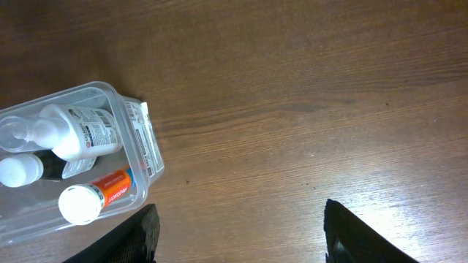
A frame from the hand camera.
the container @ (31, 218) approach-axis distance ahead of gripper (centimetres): 19
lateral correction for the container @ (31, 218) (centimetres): 30 to the left
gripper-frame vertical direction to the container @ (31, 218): down
